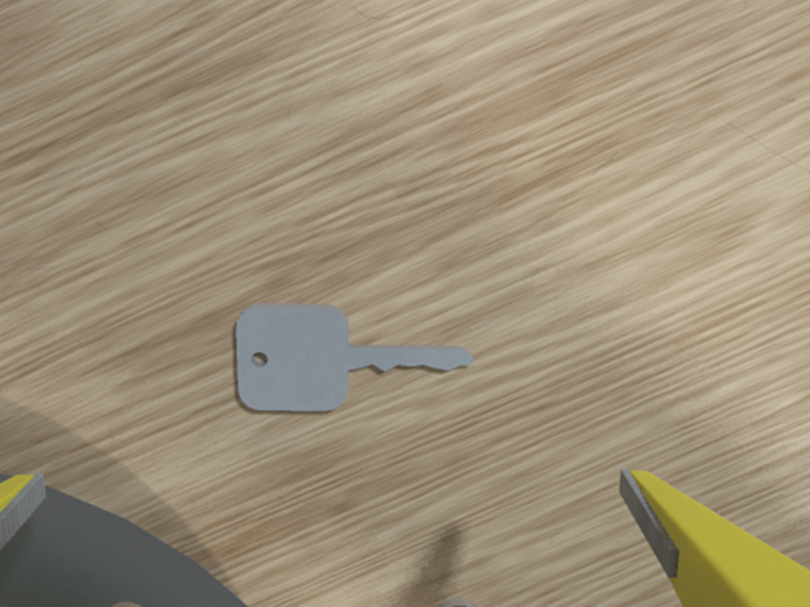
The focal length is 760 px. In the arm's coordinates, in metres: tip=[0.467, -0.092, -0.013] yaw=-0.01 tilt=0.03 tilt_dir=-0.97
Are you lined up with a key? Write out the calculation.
Key: at (314, 357)
Going straight down, the gripper lands at: (346, 373)
Error right in the image ≈ -0.007 m
Error up in the image ≈ 0.004 m
Image right, in the arm's axes = (cos(yaw), sin(yaw)) = (cos(-0.01), sin(-0.01)) = (1.000, -0.010)
Image up, in the arm's axes = (-sin(yaw), cos(yaw)) = (0.010, 1.000)
Move = error right * image right + error up * image up = -0.007 * (1.000, -0.010) + 0.004 * (0.010, 1.000) = (-0.007, 0.004) m
New position = tip + move = (0.467, -0.092) + (-0.007, 0.004) = (0.460, -0.088) m
Distance to move = sqrt((-0.007)^2 + 0.004^2) = 0.008 m
Lined up (within 0.02 m)? 0.008 < 0.02, so yes
